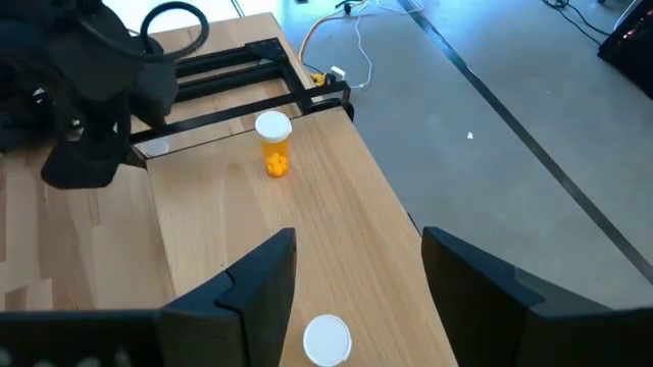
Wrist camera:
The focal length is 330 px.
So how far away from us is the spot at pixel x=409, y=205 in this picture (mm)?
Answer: The distance between the lens and the spot at pixel x=409, y=205 is 1434 mm.
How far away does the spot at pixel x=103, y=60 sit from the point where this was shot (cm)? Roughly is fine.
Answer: The distance between the lens and the spot at pixel x=103, y=60 is 24 cm.
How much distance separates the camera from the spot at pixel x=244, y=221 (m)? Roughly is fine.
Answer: The distance between the lens and the spot at pixel x=244, y=221 is 0.27 m.
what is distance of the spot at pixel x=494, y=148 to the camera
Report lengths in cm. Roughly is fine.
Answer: In camera coordinates, the spot at pixel x=494, y=148 has a depth of 165 cm.
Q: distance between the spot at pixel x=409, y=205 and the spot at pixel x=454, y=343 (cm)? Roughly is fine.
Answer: Taking depth into account, the spot at pixel x=409, y=205 and the spot at pixel x=454, y=343 are 138 cm apart.
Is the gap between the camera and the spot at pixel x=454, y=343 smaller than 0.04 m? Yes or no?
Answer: No
